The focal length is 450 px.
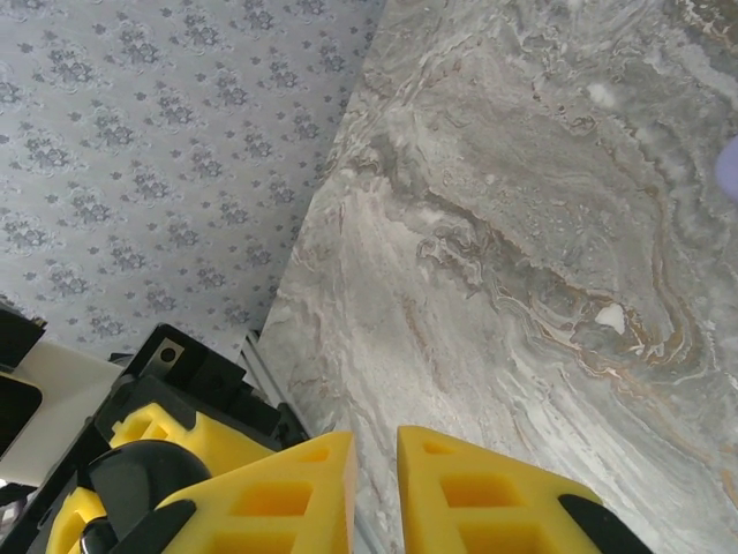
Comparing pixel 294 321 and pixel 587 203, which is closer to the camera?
pixel 587 203

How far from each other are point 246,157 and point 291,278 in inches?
8.13

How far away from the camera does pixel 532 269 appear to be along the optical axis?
372 mm

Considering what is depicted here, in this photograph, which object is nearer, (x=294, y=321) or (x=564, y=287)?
(x=564, y=287)

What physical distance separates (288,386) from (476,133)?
43.0cm

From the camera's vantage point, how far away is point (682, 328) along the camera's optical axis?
275mm

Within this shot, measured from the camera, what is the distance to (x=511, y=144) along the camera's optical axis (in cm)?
42.1

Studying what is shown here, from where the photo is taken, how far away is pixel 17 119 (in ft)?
1.83

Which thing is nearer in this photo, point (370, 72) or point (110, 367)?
point (110, 367)

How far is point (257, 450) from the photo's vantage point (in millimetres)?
144

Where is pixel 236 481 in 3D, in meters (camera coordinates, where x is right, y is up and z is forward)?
(-0.021, -0.032, 0.070)

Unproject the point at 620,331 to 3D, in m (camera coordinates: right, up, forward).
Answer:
(0.170, -0.037, 0.304)

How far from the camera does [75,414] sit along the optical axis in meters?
0.17

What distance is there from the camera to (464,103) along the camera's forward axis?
48.7cm

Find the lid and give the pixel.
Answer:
(729,170)

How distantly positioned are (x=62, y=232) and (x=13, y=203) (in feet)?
0.21

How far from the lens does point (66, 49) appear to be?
56.2 centimetres

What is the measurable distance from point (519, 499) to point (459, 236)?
1.302 ft
